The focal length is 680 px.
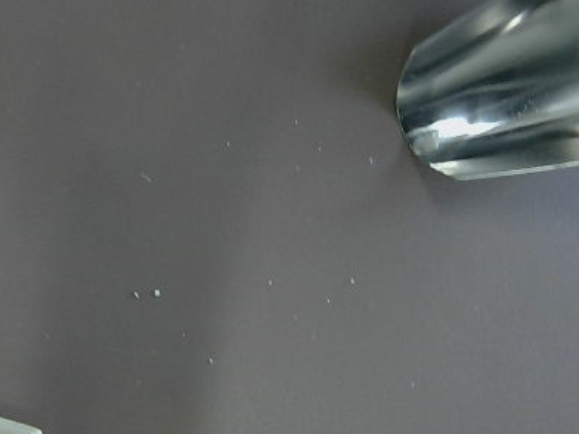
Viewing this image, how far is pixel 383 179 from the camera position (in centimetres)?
36.2

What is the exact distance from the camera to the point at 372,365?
364mm

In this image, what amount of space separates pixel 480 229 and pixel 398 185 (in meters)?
0.049

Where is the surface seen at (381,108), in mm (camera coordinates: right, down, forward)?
(48, -57, 361)

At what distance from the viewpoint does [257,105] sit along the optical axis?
1.179 feet

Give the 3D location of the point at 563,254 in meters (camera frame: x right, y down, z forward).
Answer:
(0.143, 0.019, 0.365)

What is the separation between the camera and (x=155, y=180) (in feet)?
1.177

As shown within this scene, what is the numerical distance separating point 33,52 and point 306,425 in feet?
0.806

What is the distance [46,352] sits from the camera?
359mm

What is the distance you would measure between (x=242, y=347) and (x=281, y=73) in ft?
0.481

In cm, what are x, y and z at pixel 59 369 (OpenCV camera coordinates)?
(-12.2, 8.1, 36.0)

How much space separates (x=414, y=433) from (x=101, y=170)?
0.706 feet

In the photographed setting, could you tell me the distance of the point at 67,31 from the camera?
14.02 inches

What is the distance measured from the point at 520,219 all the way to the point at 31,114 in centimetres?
26.4

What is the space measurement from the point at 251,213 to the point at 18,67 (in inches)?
5.79

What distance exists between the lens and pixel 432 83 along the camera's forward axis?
346 millimetres

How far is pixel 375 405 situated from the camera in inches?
14.34

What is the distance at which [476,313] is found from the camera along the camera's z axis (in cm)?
36.4
